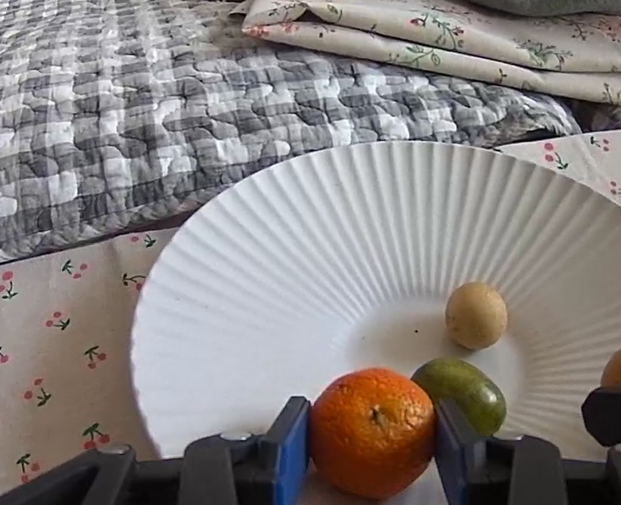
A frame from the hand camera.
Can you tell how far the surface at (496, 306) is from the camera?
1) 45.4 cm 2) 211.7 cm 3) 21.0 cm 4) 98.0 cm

3

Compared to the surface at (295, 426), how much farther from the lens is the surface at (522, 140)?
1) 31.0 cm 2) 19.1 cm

2

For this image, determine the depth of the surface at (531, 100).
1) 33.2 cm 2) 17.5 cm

1

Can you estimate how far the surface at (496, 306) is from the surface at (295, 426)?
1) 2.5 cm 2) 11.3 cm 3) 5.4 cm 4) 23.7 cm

2

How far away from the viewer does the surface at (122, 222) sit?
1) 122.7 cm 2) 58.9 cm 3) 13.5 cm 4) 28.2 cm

4

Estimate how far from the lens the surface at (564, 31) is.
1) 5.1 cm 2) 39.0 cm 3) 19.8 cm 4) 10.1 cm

2

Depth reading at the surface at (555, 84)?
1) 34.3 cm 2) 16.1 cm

1

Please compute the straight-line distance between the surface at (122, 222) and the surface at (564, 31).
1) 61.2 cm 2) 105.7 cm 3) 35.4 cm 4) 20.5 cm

3

